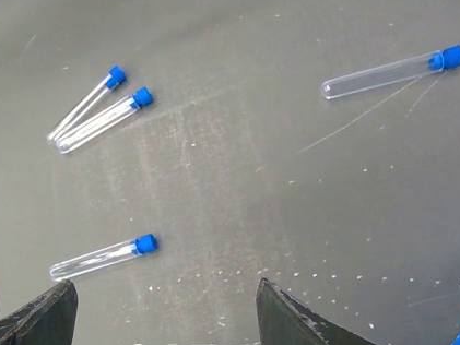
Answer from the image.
### Fill the blank with left or right so the sentence is incorrect for the camera view: 'The gripper is not to the ___ of the blue-capped test tube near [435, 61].'
left

### To grab the blue-capped test tube, should the gripper head left or right in the camera's view?
right

